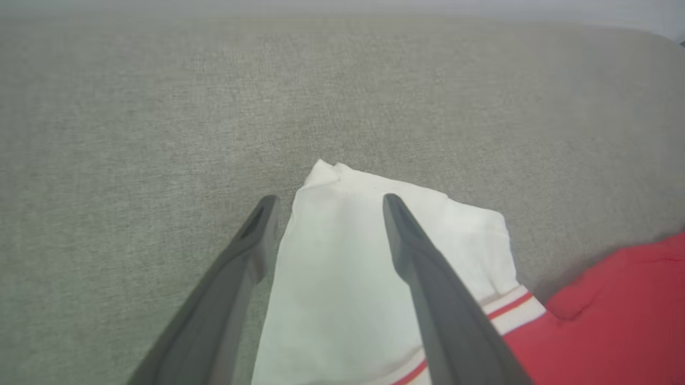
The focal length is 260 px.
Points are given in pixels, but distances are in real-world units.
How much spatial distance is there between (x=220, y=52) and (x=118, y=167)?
0.341ft

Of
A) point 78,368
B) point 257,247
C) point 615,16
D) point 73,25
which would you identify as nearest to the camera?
point 257,247

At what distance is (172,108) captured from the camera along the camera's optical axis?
166mm

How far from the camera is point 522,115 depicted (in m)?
0.22

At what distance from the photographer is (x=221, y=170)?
0.517 ft

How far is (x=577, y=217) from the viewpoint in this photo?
7.82 inches

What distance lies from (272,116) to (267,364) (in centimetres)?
14.5

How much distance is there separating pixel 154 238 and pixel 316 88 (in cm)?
13.8

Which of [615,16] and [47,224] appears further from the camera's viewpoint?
[615,16]

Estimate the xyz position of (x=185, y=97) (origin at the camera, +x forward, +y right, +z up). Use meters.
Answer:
(0.170, -0.102, 0.056)

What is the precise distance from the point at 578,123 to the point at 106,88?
1.228ft

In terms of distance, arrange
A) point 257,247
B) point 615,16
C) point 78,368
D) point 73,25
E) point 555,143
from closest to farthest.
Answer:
point 257,247 < point 78,368 < point 73,25 < point 555,143 < point 615,16

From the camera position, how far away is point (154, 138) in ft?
0.51

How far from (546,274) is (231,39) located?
28.3 cm

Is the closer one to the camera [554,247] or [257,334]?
[257,334]

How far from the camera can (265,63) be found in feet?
0.63

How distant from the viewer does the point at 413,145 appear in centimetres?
18.8

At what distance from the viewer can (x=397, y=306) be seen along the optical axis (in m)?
0.15

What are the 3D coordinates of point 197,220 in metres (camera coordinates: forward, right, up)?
(0.146, -0.080, -0.021)

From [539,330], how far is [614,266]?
0.310 ft

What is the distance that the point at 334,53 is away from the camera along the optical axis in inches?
8.16

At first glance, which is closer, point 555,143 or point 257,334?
point 257,334

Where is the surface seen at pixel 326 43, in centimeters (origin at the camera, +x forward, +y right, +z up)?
(21.0, -1.2, 11.1)
